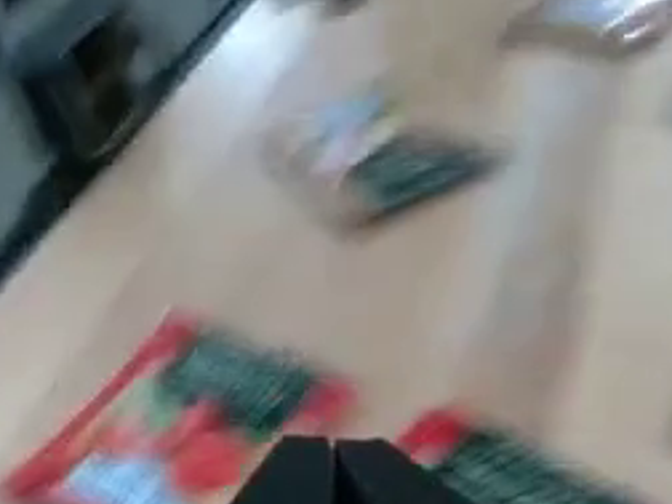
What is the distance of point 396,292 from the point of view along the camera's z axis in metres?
0.261

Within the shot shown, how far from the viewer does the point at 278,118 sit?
35.1cm

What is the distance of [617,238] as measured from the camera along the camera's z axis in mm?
267

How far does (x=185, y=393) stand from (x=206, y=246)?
2.84 inches

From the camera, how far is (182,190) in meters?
0.320

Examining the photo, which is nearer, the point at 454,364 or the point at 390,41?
the point at 454,364

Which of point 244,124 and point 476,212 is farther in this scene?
point 244,124

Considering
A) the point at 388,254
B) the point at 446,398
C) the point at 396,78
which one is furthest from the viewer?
the point at 396,78

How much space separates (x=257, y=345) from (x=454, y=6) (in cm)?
22.4

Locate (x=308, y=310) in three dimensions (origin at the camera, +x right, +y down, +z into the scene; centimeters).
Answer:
(-0.9, 1.8, 25.9)

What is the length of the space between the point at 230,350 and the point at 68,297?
6.9 centimetres

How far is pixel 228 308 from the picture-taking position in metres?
0.265

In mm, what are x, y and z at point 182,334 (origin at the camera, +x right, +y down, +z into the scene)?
(-46, 25, 253)

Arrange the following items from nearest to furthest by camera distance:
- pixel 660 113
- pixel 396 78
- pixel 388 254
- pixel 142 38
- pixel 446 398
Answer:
pixel 446 398, pixel 388 254, pixel 660 113, pixel 396 78, pixel 142 38

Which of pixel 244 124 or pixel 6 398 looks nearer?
pixel 6 398

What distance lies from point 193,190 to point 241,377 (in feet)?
0.347

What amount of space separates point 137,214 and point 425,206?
0.103m

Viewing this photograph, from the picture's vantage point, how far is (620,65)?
34.7cm

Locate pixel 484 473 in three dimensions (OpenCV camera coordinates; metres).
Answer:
(0.034, 0.051, 0.201)

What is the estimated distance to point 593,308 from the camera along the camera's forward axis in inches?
9.68

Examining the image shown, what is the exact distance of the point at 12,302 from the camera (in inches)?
11.07

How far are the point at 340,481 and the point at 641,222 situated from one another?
0.207 meters

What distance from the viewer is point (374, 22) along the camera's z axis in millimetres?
409
